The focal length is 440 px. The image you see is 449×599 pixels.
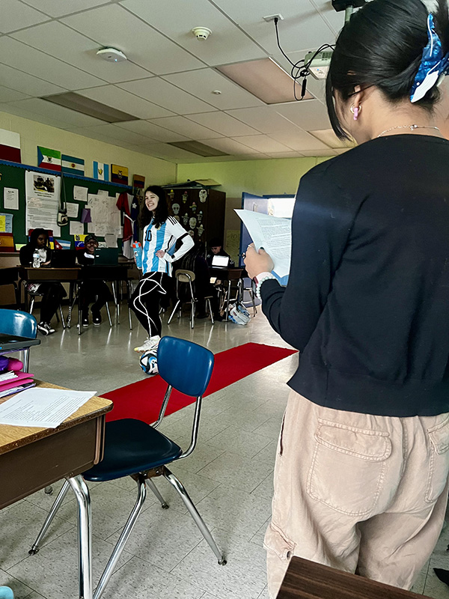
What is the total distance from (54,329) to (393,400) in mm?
5524

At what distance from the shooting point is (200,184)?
31.2 ft

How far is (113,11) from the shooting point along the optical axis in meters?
3.50

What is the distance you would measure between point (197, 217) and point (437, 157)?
8.77m

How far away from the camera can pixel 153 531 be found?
185cm

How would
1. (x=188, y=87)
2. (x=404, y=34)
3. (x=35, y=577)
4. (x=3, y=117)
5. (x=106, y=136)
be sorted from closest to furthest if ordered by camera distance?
1. (x=404, y=34)
2. (x=35, y=577)
3. (x=188, y=87)
4. (x=3, y=117)
5. (x=106, y=136)

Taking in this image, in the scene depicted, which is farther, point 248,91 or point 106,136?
point 106,136

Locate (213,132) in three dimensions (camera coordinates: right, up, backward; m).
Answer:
(-0.18, 2.71, -7.09)

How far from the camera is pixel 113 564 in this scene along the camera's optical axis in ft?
4.69

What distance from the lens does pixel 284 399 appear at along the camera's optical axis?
11.7 feet

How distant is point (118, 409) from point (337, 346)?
8.75ft

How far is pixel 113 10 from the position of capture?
349 cm

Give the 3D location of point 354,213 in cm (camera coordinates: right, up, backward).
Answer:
(20, 13, -68)

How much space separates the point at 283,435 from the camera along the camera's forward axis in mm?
832

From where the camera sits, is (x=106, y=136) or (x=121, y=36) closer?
(x=121, y=36)

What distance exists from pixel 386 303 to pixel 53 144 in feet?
25.6

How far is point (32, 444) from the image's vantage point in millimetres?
1057

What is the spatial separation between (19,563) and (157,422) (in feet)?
2.31

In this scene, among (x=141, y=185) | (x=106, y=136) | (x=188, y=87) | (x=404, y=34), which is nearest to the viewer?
(x=404, y=34)

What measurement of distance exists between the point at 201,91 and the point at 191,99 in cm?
32

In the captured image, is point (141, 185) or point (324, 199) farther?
point (141, 185)

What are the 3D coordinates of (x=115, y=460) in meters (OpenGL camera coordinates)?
(-0.38, -0.56, -1.53)

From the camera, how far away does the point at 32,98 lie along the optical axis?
5.83 metres
